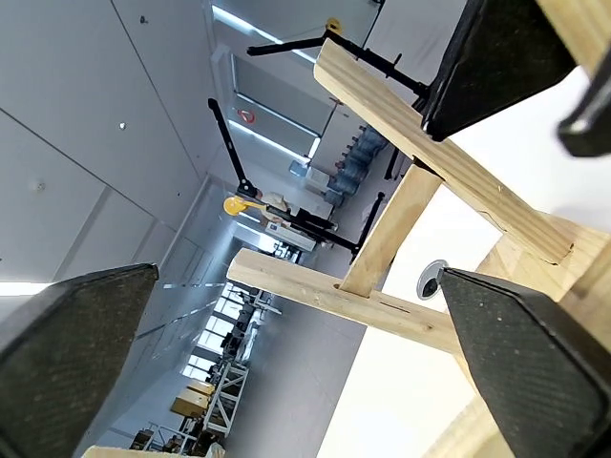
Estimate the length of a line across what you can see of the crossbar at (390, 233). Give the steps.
Real span ≈ 2.1 cm
Endpoints: (375, 224), (402, 241)
Apparent span = √((402 - 375)² + (241 - 224)²) = 32 px
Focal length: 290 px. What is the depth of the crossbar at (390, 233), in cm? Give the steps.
Distance from the camera = focal length × real span / apparent span = 290 × 2.1 / 32 = 19.0 cm
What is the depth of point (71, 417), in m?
0.058
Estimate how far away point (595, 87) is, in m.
0.066
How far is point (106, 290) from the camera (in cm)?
7.1
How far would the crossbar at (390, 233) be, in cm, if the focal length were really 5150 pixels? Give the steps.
Distance from the camera = focal length × real span / apparent span = 5150 × 2.1 / 32 = 338.0 cm
